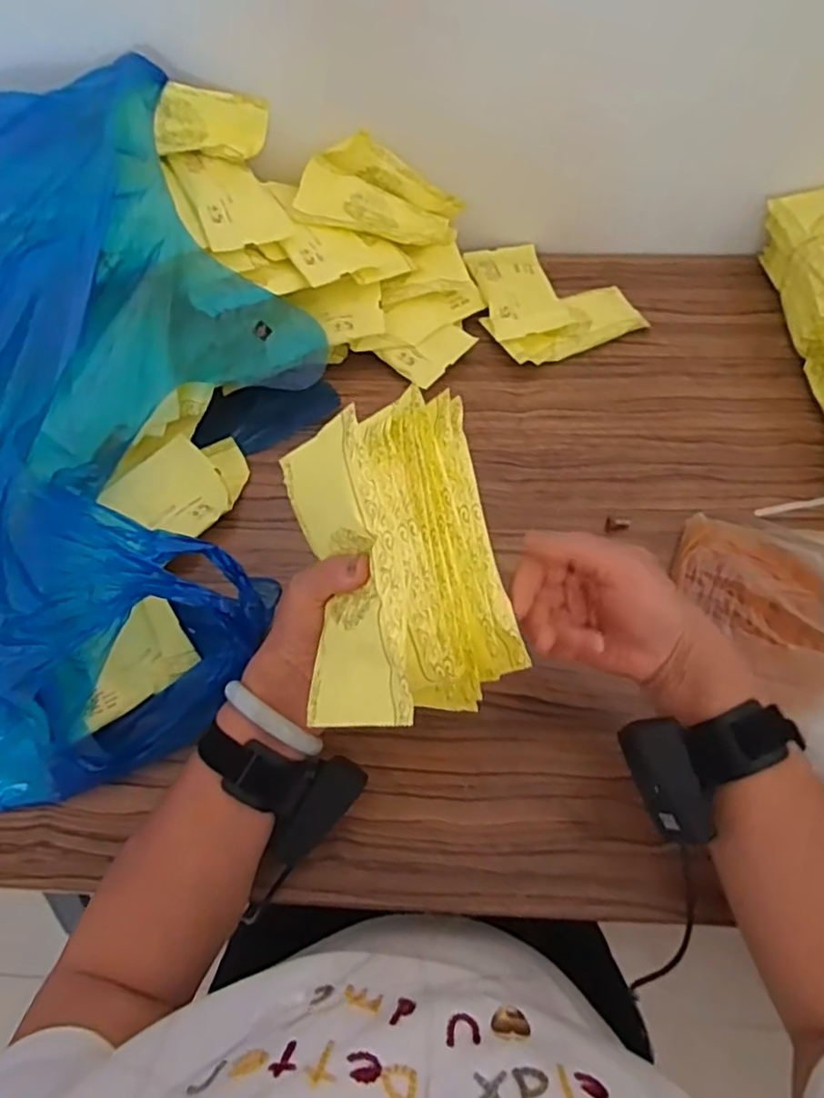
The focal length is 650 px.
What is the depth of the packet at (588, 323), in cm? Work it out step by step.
Opposite edges: (505, 350), (630, 303)
True span: about 14.4 cm
Apparent span = sqrt((630 - 505)^2 + (350 - 303)^2) = 134 px
Depth = focal length * true span / apparent span = 650 * 14.4 / 134 = 69.9 cm
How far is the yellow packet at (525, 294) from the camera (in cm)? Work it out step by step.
Opposite edges: (503, 247), (535, 334)
True span: about 10.4 cm
Apparent span = sqrt((535 - 503)^2 + (334 - 247)^2) = 93 px
Depth = focal length * true span / apparent span = 650 * 10.4 / 93 = 72.7 cm
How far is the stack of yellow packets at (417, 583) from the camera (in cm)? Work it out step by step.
Opposite edges: (342, 410), (411, 725)
True span: about 19.6 cm
Apparent span = sqrt((411 - 342)^2 + (725 - 410)^2) = 322 px
Depth = focal length * true span / apparent span = 650 * 19.6 / 322 = 39.6 cm
